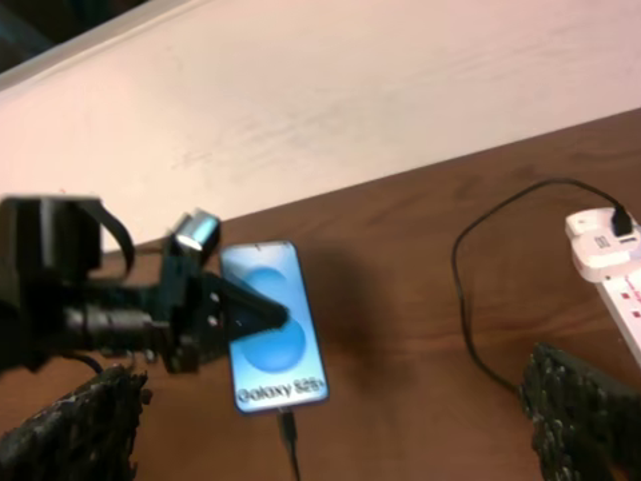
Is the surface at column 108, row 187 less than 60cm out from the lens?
no
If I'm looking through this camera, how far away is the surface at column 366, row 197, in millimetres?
722mm, roughly.
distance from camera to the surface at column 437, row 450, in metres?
Its depth is about 0.412m.
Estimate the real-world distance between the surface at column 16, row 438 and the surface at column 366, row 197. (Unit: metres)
They're about 0.677m apart.
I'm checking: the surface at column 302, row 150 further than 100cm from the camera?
no
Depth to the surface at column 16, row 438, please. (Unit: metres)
I'd say 0.065m.
